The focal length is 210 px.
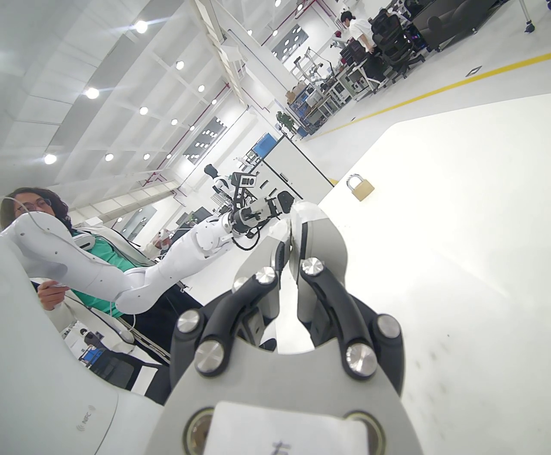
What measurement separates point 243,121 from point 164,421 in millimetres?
6570

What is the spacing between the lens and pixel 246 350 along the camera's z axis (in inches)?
2.37

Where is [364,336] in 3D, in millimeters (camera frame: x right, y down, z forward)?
(27, 37, 61)

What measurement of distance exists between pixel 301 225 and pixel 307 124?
6168 millimetres

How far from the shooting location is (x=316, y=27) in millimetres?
5372

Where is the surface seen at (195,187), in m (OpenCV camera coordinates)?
(-2.215, -0.794, 5.678)

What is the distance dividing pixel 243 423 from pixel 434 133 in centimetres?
54.4

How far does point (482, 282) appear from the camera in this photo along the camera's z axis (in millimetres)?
184

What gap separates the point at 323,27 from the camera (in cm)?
534.1

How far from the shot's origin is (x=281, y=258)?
107 millimetres

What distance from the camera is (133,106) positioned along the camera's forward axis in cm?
392.4

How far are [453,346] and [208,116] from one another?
268.16 inches

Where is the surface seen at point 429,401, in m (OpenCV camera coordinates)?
(0.128, 0.154, 0.154)

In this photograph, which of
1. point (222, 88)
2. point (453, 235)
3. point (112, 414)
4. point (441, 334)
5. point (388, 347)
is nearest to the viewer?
point (388, 347)

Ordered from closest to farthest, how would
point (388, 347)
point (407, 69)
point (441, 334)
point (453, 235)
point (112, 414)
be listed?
point (388, 347), point (441, 334), point (453, 235), point (112, 414), point (407, 69)

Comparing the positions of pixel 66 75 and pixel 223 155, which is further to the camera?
pixel 223 155

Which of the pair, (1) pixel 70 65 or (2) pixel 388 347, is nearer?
(2) pixel 388 347

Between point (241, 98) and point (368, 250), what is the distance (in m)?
6.542

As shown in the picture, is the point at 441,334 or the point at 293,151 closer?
the point at 441,334

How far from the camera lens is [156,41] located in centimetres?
331.7

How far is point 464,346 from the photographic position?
16.3cm

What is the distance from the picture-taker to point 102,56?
274.7 centimetres

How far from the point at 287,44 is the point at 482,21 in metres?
4.631
